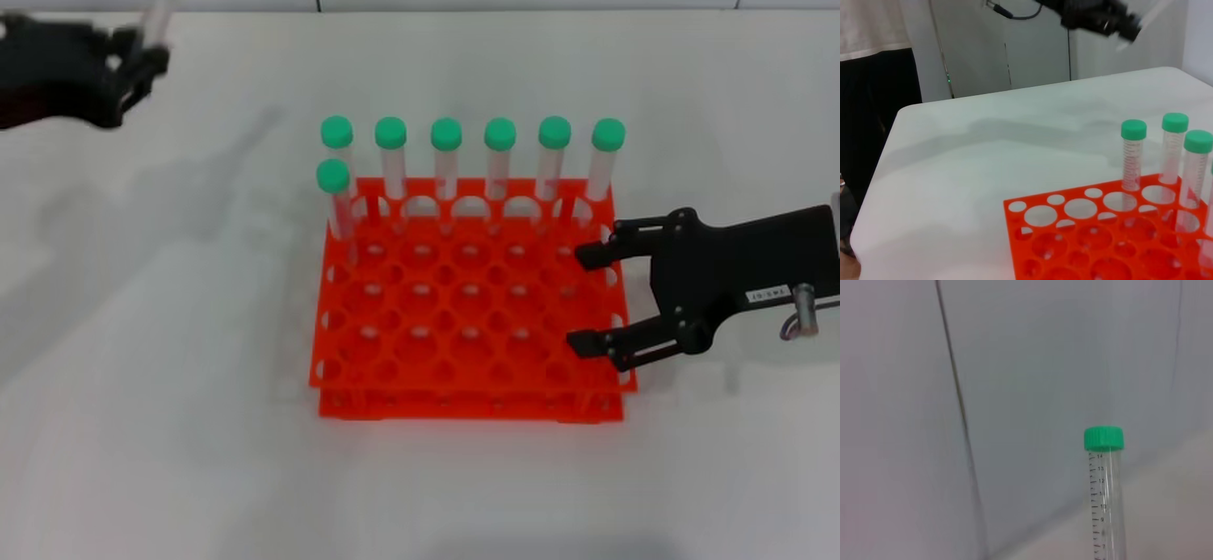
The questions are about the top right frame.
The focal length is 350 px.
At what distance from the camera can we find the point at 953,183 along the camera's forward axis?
1.570ft

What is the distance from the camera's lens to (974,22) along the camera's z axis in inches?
67.00

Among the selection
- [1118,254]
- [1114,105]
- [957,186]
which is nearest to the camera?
[1118,254]

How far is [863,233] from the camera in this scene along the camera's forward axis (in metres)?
0.407

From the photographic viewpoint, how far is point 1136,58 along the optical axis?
3.454ft

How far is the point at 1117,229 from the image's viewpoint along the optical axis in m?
0.307

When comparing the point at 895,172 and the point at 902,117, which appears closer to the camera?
the point at 895,172

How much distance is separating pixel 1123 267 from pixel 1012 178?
0.743 ft

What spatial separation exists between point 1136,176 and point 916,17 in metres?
1.528

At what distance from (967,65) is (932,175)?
1.384 metres

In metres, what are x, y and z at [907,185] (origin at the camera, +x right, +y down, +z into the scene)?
(-0.167, 0.060, 0.483)

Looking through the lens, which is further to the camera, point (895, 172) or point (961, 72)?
point (961, 72)

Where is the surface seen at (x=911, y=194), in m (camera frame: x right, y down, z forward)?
(-0.156, 0.070, 0.464)

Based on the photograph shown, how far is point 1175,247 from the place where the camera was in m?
0.293

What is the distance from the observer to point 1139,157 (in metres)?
0.323

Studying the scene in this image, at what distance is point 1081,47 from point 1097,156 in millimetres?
1123

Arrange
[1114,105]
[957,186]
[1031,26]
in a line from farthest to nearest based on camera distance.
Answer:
[1031,26], [1114,105], [957,186]

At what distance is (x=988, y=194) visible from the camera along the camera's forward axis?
453 mm

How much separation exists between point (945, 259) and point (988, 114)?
34.5 cm

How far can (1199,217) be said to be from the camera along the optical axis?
0.991ft

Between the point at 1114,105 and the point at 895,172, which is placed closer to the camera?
the point at 895,172

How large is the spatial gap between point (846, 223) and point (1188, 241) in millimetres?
1374

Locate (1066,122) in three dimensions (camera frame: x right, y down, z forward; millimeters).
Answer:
(63, -32, 611)
